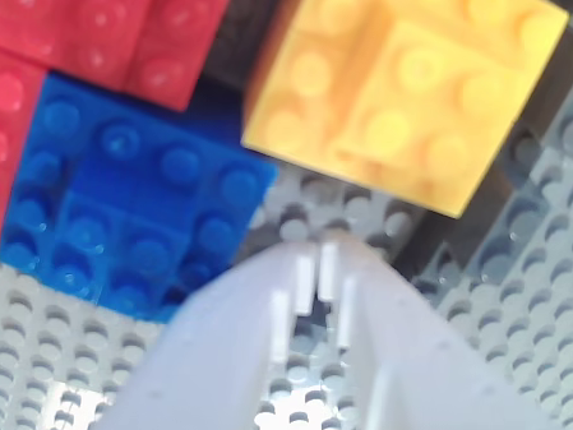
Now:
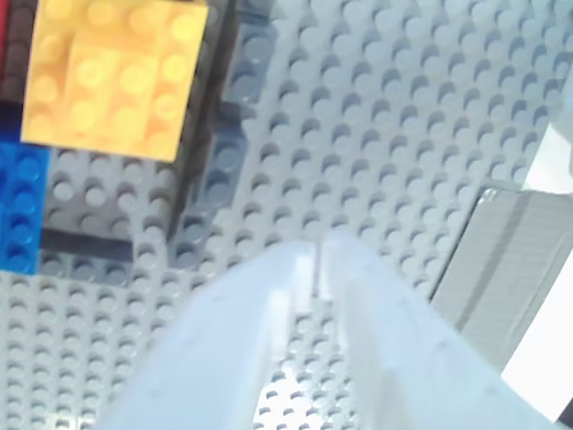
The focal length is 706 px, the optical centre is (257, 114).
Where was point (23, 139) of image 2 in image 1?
[246, 143]
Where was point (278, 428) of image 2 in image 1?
out of view
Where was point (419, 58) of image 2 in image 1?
out of view
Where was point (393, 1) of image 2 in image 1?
out of view
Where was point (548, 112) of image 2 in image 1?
out of view
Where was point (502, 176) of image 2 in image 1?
out of view
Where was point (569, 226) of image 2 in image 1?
out of view
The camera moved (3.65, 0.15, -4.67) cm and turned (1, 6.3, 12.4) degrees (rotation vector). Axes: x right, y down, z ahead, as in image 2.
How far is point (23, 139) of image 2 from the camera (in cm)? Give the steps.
Same point in image 1: (246, 143)
Lens distortion: too large to triangulate
Depth ≈ 13.3 cm
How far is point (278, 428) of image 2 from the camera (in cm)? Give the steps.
Same point in image 1: out of view, so can't triangulate
Depth ≈ 20.8 cm
